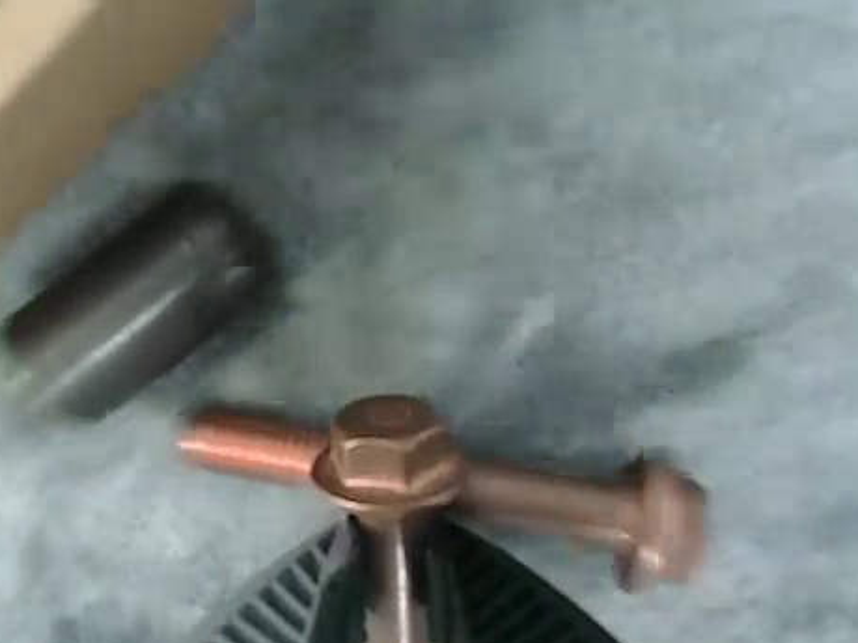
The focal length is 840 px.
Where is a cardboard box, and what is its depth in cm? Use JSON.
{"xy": [0, 131], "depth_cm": 7.8}
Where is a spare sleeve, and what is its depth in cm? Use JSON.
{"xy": [129, 325], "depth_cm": 10.6}
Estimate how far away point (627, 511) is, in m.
0.120
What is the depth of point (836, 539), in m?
0.129
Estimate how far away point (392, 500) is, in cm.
11.1
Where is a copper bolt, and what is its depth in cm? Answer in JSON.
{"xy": [398, 625], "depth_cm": 12.0}
